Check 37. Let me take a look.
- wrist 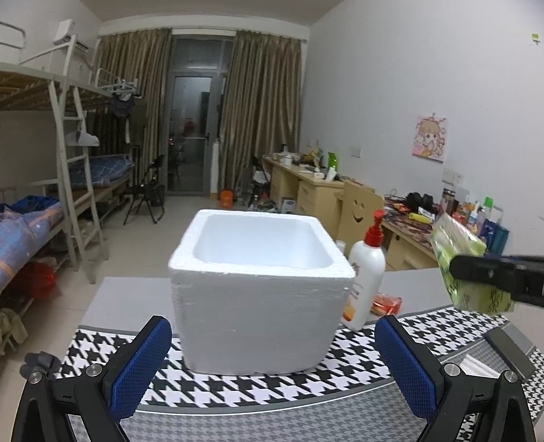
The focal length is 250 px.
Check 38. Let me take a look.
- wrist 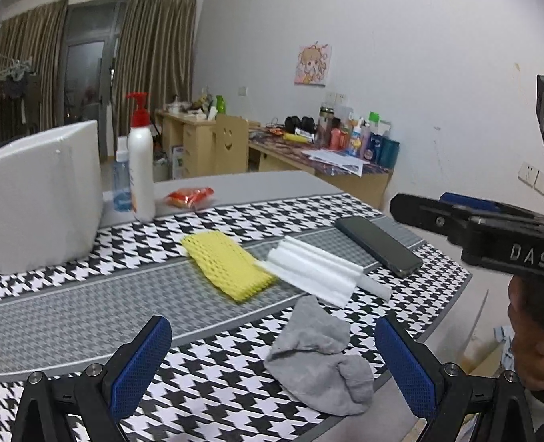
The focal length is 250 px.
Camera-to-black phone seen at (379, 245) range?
Around 0.367 metres.
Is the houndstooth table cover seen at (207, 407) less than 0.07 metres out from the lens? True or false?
false
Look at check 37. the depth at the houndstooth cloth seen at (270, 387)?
The camera is 0.252 metres from the houndstooth cloth seen at (270, 387).
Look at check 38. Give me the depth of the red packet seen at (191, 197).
The camera is 0.404 metres from the red packet seen at (191, 197).
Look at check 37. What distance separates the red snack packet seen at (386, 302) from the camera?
Depth: 0.410 metres.
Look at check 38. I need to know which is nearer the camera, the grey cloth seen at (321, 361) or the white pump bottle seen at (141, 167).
The grey cloth is in front.
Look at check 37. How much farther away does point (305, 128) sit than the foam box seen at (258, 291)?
I'd say 3.216 metres.
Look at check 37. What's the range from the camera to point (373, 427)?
0.193 metres or so.
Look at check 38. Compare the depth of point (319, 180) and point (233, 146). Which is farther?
I'd go with point (233, 146).
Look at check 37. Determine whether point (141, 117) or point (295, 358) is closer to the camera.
The closer one is point (295, 358).
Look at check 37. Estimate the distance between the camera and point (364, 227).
Point (364, 227) sits about 1.190 metres away.
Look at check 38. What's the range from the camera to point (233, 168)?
Estimated at 1.232 metres.
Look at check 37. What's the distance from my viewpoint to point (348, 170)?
Estimated at 2.396 metres.
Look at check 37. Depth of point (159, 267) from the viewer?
Close to 1.794 metres.
